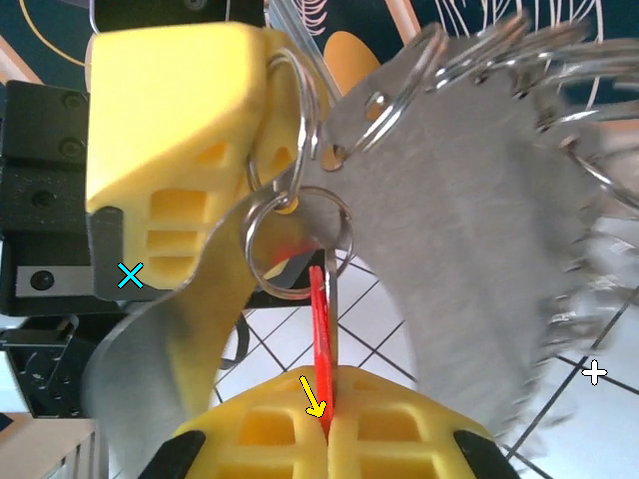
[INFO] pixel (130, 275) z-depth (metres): 0.09
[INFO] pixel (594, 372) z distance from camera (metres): 0.34
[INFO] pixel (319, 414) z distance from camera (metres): 0.07
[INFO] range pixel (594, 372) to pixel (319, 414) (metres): 0.38
